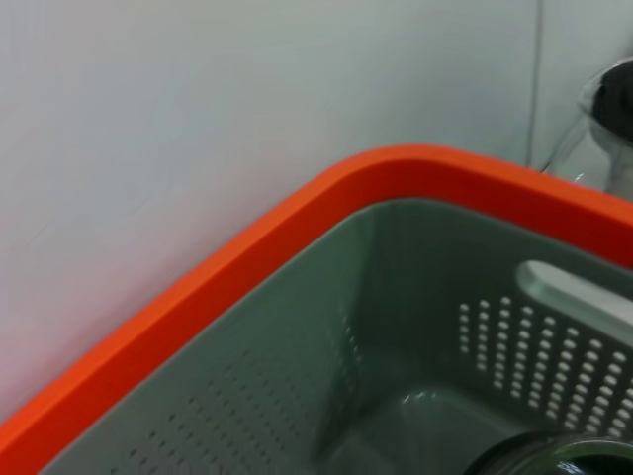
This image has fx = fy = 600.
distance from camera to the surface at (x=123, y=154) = 7.8 inches.
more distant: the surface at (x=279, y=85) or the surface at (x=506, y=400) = The surface at (x=506, y=400).
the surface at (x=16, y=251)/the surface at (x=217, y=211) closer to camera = The surface at (x=16, y=251).
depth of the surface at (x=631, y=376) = 10.0 inches.
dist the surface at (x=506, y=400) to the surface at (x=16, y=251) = 10.4 inches.
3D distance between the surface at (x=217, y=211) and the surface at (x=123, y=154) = 2.1 inches.
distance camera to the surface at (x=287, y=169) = 10.3 inches.
